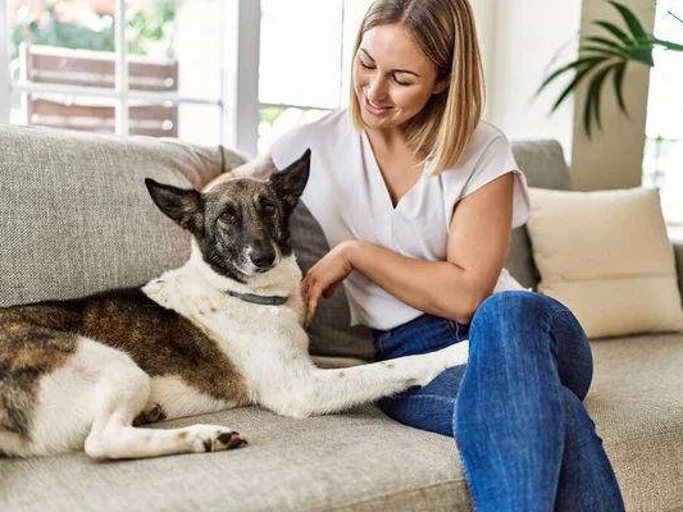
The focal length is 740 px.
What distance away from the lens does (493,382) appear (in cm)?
134

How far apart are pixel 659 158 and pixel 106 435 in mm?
3680

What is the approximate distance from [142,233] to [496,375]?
983 mm

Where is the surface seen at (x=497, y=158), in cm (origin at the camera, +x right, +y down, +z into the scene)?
(39, -24, 183)

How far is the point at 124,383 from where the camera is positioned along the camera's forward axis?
4.55 feet

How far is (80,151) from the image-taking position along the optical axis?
6.12 feet

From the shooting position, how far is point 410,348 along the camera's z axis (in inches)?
72.4

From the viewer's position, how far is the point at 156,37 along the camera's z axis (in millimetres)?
2669

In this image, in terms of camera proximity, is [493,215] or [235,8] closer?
[493,215]

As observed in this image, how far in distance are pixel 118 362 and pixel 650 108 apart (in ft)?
11.1

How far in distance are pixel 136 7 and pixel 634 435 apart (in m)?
2.11

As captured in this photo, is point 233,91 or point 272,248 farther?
point 233,91

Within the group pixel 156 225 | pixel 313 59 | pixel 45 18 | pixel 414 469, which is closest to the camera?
pixel 414 469

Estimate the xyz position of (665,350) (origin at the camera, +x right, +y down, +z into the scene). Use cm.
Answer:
(102, 30, 232)

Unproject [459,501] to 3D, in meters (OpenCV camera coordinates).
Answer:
(0.21, 0.45, 1.34)

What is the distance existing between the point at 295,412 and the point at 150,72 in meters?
1.60

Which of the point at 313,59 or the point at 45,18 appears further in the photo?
the point at 313,59

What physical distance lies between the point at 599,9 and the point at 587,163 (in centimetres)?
66

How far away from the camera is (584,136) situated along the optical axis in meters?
3.29

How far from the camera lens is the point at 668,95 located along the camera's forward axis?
4008 mm

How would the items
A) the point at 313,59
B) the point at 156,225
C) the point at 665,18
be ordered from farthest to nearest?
the point at 665,18 > the point at 313,59 > the point at 156,225

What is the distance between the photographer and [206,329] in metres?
1.64

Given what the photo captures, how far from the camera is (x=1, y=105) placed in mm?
2327
